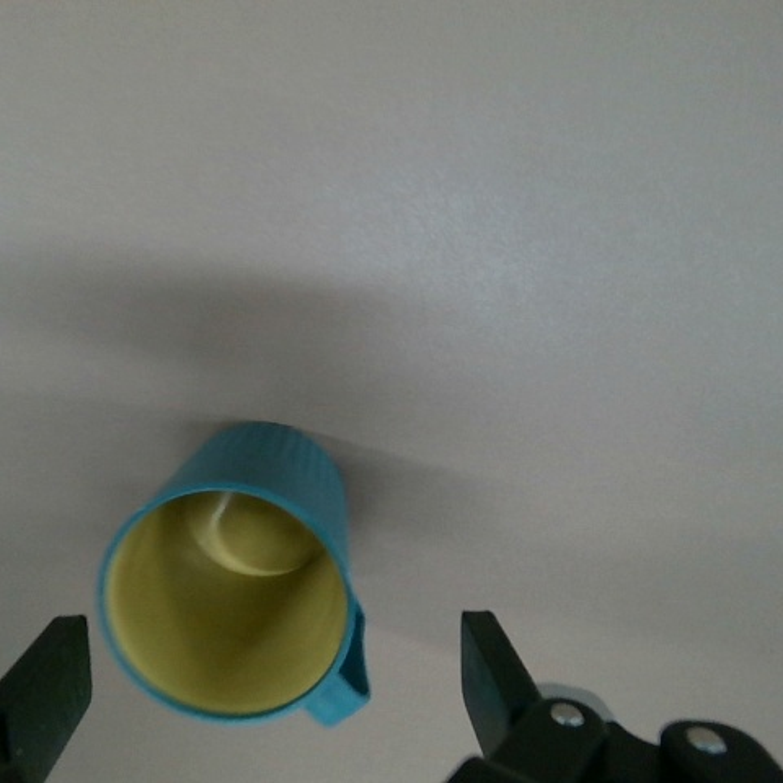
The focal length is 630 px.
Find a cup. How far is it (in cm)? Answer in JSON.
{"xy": [199, 561], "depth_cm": 27.3}
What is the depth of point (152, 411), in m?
0.28
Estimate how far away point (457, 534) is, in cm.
28.2
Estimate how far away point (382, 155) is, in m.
0.25
